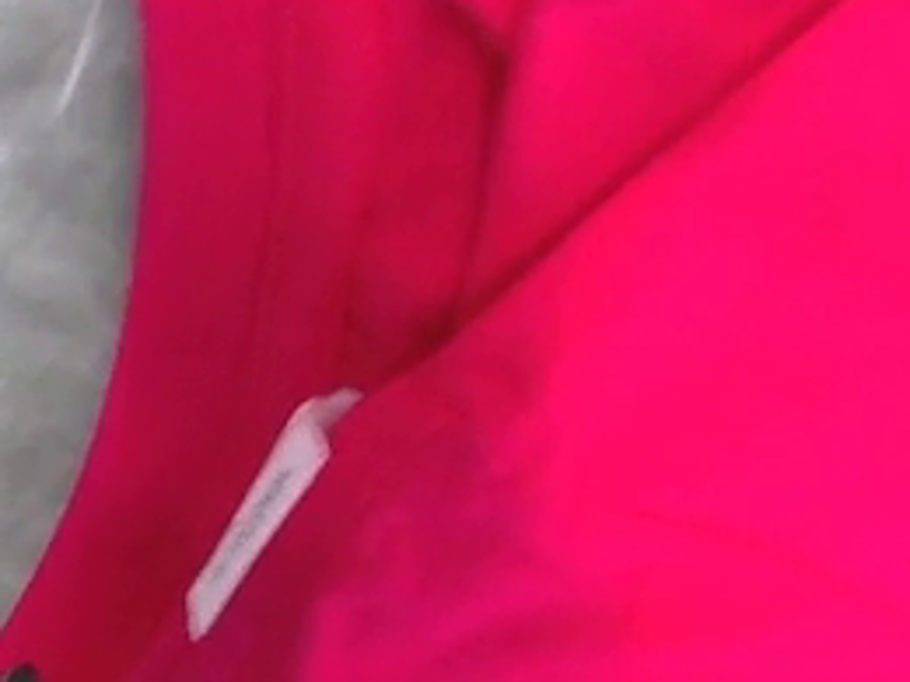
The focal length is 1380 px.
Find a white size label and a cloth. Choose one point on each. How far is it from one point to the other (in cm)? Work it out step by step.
White size label: at (306, 445), depth ≈ 17.3 cm
Cloth: at (817, 155), depth ≈ 16.3 cm
Gap in the image plane ≈ 7.0 cm
Depth gap = 17.3 − 16.3 = 1.0 cm
Distance = √(gap in the image plane² + depth gap²) = √(7.0² + 1.0²) = 7.1 cm
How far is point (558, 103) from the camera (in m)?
0.157
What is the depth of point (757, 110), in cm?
16.0
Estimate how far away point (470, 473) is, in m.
0.176
